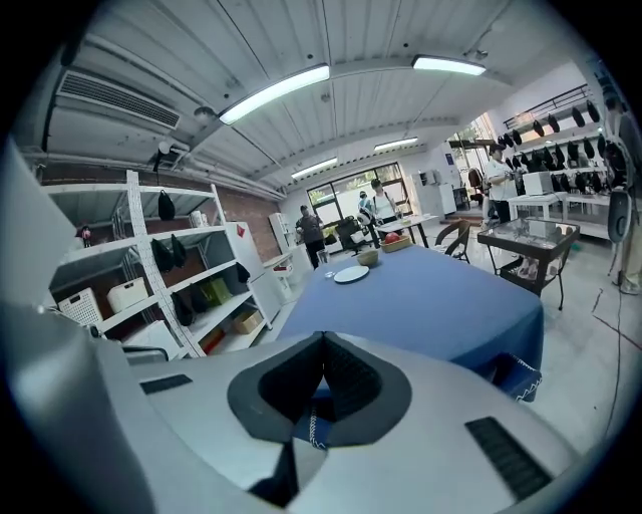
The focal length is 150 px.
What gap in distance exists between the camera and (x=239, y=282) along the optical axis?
1.782m

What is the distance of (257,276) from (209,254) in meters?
0.732

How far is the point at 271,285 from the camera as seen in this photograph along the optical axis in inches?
95.19

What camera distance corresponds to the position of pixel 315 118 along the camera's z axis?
82.22 inches

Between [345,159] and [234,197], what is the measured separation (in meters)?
3.473

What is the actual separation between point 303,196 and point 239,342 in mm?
4783

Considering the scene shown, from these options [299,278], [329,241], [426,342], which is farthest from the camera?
[329,241]

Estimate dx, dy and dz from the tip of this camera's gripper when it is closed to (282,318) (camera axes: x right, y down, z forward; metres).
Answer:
(-0.614, 0.847, 2.026)

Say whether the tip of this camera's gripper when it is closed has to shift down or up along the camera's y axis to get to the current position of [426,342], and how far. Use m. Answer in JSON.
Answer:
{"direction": "down", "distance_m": 0.096}

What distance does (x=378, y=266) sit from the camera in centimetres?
66.1

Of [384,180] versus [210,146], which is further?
[384,180]

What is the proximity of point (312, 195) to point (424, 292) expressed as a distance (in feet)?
17.325

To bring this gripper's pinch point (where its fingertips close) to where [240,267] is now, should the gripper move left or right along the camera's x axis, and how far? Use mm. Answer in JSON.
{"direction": "left", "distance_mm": 964}

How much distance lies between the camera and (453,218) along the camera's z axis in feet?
13.035

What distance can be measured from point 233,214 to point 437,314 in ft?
11.028

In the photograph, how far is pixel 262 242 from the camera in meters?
3.530

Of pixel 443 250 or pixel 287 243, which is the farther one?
pixel 287 243

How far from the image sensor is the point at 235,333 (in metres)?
1.637

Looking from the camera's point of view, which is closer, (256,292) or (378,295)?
(378,295)

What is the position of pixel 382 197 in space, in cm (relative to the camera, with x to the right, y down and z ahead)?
(99.2, -103.5, 236.5)

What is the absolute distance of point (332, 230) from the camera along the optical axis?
541.6cm

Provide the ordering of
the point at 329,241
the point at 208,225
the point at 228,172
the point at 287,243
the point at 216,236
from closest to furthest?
1. the point at 208,225
2. the point at 216,236
3. the point at 228,172
4. the point at 287,243
5. the point at 329,241

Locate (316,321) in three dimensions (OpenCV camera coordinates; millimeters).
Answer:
(-21, 180, 412)

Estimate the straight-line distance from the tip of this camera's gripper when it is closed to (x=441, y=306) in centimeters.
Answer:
32.5

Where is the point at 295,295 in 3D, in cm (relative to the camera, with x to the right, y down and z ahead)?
(-55.6, 72.5, 287.5)

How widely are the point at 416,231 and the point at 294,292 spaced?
406.0 cm

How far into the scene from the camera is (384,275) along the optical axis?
1.802 ft
